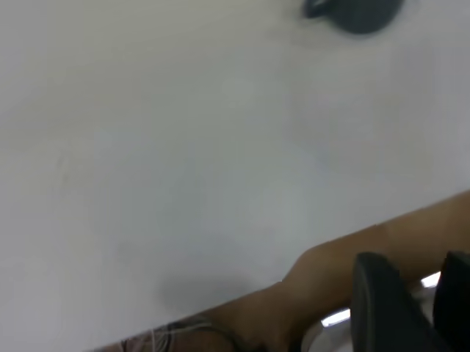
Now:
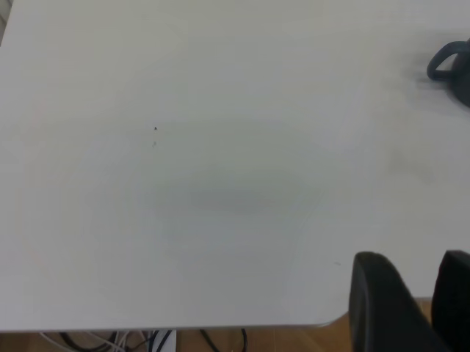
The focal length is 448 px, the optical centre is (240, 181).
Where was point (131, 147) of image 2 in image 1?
[50, 177]
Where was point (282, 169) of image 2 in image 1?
[202, 154]
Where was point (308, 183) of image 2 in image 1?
[230, 161]
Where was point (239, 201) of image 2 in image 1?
[172, 198]
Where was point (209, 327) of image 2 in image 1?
[183, 319]
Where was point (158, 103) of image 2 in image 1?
[59, 120]
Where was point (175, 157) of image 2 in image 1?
[98, 173]
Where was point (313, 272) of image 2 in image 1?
[257, 242]
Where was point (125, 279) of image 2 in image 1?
[96, 303]
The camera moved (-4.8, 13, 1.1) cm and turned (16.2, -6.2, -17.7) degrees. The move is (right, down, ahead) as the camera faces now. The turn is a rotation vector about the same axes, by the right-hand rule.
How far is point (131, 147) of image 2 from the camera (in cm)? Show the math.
Match in image 1: (50, 177)
Lens distortion: small
Without the rotation = (50, 177) rotated by (-16.2, 6.2, 17.7) degrees = (92, 252)
Shift in y = 252 - 147 = 105 px
Pixels from centre = 252 - 181 = 71 px
Depth = (focal length * move down - pixels from centre * move ahead) / shift = (448 * 13 - 71 * 1.1) / 105 = (5824 - 78.1) / 105 = 5745.9 / 105 = 54.7 cm
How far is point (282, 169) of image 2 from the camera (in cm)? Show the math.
Match in image 1: (202, 154)
Lens distortion: small
Without the rotation = (202, 154) rotated by (-16.2, 6.2, 17.7) degrees = (240, 277)
Shift in y = 277 - 169 = 108 px
Pixels from centre = 277 - 181 = 96 px
Depth = (focal length * move down - pixels from centre * move ahead) / shift = (448 * 13 - 96 * 1.1) / 108 = (5824 - 105.6) / 108 = 5718.4 / 108 = 52.9 cm
